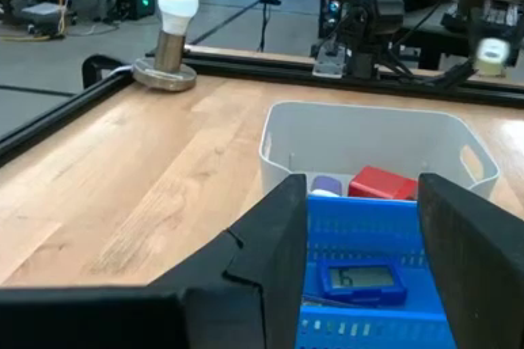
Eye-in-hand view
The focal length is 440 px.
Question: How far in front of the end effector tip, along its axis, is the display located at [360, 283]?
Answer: Something like 15.6 centimetres.

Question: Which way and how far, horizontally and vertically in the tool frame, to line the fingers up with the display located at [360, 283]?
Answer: The gripper should go 1.8 centimetres right and 16.6 centimetres down.

